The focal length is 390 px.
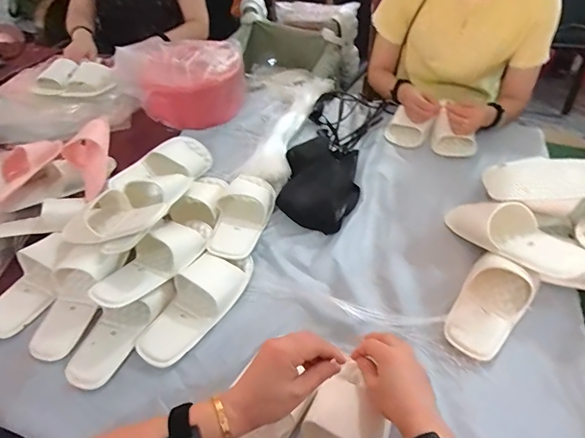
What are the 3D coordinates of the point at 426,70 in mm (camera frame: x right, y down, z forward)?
(373, -412, 1080)

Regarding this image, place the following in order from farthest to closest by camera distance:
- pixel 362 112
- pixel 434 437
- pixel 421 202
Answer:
pixel 362 112
pixel 421 202
pixel 434 437

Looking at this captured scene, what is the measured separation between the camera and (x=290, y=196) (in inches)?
30.35

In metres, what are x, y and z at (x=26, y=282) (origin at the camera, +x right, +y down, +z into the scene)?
(-0.457, 0.109, 0.669)

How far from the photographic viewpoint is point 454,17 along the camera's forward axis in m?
0.961

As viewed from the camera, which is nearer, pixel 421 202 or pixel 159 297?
pixel 159 297

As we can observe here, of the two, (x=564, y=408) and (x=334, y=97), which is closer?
(x=564, y=408)

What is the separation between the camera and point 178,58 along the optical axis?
3.434 feet

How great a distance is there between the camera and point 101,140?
0.857m

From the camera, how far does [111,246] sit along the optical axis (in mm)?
615

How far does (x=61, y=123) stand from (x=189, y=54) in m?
0.392

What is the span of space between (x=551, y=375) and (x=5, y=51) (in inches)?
71.90

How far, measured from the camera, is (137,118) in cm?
104.6

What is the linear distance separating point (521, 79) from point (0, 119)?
1326 millimetres

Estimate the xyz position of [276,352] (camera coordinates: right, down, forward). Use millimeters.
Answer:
(-16, 139, 406)

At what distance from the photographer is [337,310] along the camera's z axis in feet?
2.028

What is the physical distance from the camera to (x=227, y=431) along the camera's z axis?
1.253 ft

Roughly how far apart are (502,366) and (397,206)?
344 millimetres

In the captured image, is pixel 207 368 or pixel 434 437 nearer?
pixel 434 437

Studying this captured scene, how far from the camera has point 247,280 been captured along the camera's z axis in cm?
65.2

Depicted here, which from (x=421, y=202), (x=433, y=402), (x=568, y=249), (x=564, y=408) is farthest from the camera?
(x=421, y=202)

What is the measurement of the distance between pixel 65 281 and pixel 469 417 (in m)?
0.655

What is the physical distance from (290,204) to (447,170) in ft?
1.231
